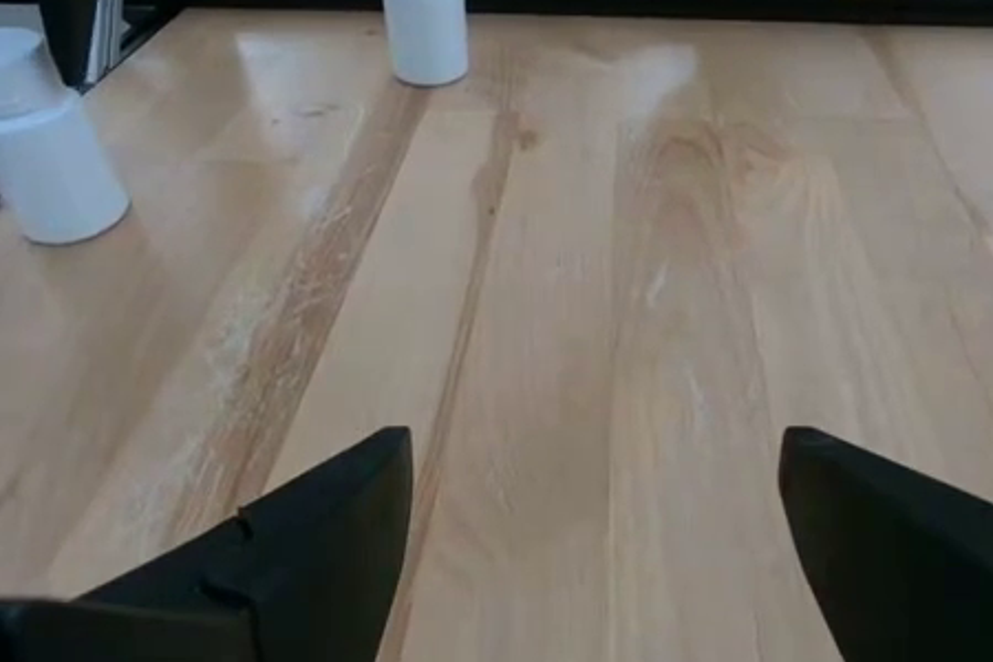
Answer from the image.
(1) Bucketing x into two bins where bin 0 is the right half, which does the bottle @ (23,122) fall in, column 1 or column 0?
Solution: Column 1.
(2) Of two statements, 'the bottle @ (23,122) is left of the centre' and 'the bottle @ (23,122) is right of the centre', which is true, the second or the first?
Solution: The first.
